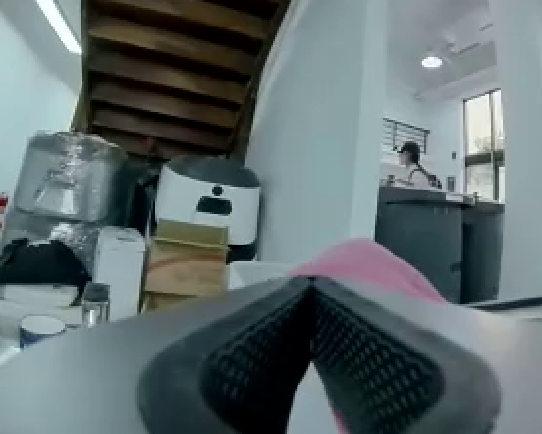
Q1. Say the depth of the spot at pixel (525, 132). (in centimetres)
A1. 101.3 centimetres.

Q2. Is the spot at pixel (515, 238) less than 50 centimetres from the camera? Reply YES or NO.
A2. NO.

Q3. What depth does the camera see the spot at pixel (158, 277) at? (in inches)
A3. 46.8 inches.

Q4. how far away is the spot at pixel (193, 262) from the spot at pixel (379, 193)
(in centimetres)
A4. 78.0 centimetres.

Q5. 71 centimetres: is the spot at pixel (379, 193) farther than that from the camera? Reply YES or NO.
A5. YES.

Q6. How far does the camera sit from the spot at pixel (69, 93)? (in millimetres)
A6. 3998 millimetres.

